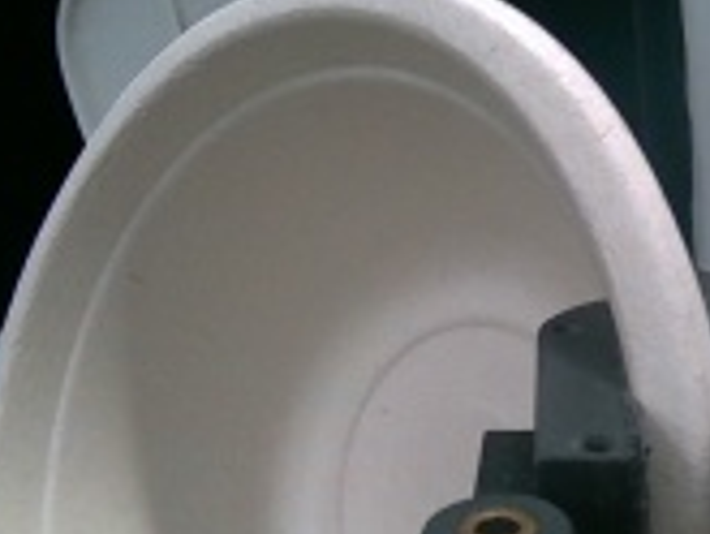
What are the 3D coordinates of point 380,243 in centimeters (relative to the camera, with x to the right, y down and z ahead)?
(0.6, -0.5, 19.1)

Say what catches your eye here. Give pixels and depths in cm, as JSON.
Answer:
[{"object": "bowl", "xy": [311, 376], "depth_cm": 20.2}]

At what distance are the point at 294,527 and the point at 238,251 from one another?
60 millimetres

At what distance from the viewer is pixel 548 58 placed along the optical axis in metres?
0.097

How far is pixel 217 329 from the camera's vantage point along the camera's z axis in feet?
0.668

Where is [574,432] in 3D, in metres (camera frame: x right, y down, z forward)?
(0.019, 0.014, 0.078)

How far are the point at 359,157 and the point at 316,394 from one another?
0.171 feet

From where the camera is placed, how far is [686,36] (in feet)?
6.166

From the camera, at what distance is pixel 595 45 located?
1.588 m

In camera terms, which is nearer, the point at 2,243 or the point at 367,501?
the point at 367,501

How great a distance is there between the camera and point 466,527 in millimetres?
71

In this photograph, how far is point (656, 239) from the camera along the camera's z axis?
84 mm

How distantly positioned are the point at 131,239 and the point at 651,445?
13.8 centimetres

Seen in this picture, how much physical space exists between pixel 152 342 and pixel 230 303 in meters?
0.017

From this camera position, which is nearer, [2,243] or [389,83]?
[389,83]

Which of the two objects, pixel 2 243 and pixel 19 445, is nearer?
pixel 19 445

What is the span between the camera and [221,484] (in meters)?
0.207

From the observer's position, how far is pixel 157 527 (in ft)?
0.672
